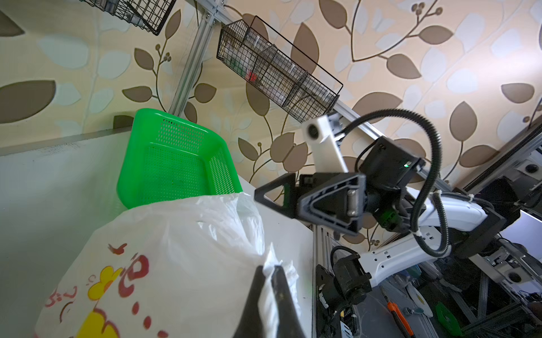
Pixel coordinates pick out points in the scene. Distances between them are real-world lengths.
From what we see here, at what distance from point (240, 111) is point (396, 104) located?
1.784 ft

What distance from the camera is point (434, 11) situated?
1.740 feet

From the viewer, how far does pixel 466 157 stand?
0.622 m

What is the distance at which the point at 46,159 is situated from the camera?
38.2 centimetres

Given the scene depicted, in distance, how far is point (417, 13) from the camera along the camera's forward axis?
0.539m

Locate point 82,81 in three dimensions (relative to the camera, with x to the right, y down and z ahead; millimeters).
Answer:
(-422, -182, 423)

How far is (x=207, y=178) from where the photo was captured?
0.610 m

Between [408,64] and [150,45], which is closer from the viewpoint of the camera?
[150,45]

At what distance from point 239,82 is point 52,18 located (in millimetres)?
466

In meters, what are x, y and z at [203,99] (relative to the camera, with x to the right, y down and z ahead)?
(-0.269, -0.260, 0.761)

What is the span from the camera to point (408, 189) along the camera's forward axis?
0.970 feet

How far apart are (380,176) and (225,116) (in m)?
0.626

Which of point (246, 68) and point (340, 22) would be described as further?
point (340, 22)

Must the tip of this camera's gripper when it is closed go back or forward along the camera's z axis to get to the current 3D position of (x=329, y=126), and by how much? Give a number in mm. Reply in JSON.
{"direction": "forward", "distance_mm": 173}

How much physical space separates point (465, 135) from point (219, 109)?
85.4cm

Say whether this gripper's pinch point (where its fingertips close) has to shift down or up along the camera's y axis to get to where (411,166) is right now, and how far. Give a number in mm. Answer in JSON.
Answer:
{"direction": "up", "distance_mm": 53}

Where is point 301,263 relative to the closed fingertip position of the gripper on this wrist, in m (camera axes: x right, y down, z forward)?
(0.097, 0.224, 0.486)

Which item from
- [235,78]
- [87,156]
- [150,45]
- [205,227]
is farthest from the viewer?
[235,78]

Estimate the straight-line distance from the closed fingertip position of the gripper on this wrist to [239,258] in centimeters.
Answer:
2.7

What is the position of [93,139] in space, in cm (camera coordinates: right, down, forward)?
(-45.2, -6.8, 48.1)

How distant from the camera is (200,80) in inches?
29.06

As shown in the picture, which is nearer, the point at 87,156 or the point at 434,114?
the point at 87,156

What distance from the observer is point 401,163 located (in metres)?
0.270

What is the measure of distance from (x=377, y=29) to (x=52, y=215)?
87.4 cm

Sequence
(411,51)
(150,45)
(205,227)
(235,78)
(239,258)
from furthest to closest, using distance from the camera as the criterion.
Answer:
(235,78) > (411,51) > (150,45) > (205,227) > (239,258)

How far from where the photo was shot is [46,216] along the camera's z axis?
1.035 ft

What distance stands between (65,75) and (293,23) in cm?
60.2
